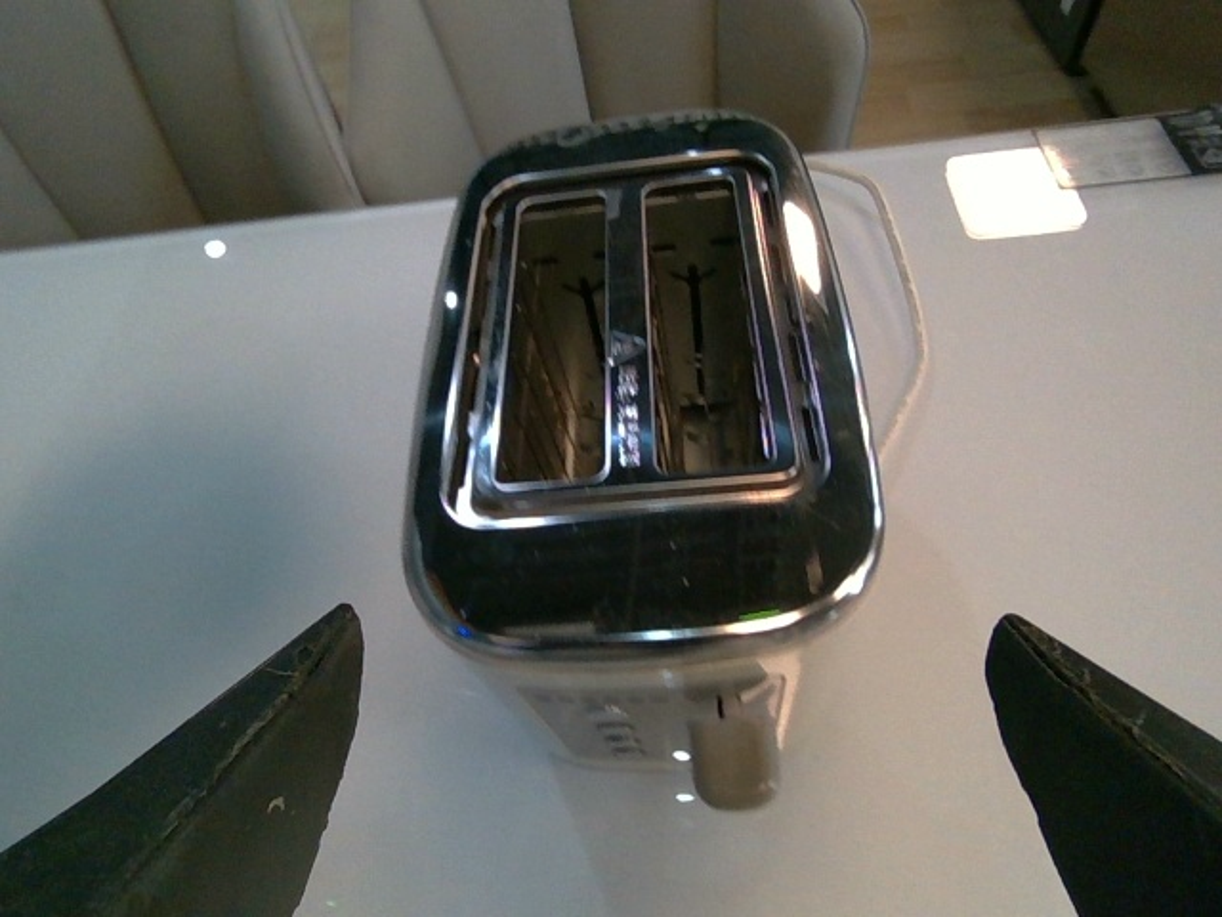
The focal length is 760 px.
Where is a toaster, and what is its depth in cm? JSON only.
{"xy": [646, 505], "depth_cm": 22.9}
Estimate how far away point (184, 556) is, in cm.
47.6
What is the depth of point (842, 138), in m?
0.747
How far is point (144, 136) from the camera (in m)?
0.757
